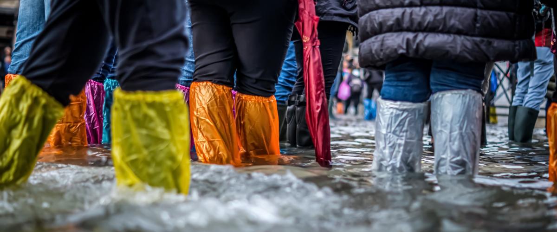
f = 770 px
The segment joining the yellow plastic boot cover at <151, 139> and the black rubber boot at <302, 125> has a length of six feet.
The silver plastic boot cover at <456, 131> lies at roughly eight feet from the camera.
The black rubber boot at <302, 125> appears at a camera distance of thirteen feet.
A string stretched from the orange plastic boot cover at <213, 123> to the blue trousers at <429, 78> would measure three feet.
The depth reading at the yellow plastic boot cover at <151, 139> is seven feet.
